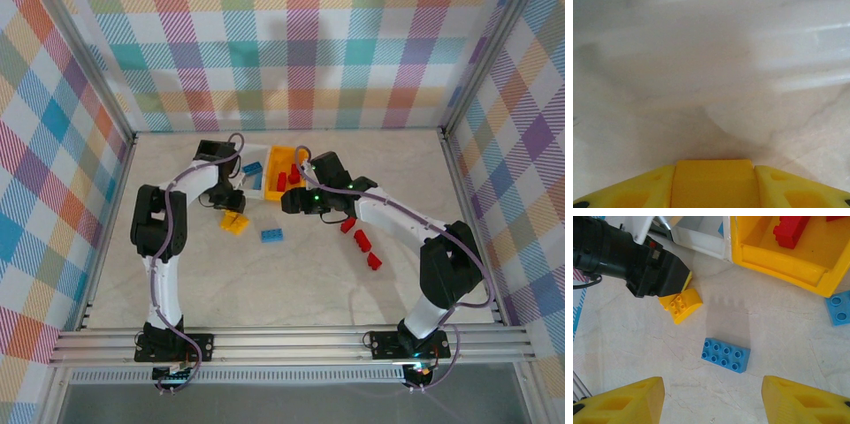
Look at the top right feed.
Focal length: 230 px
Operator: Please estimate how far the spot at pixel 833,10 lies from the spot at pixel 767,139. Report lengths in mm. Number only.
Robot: 57
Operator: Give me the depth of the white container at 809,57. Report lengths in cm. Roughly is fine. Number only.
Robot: 9
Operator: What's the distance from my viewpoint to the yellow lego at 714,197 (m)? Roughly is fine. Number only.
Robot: 0.08
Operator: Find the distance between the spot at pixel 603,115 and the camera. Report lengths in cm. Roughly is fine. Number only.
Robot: 9
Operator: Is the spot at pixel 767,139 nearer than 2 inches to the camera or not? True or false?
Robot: False.
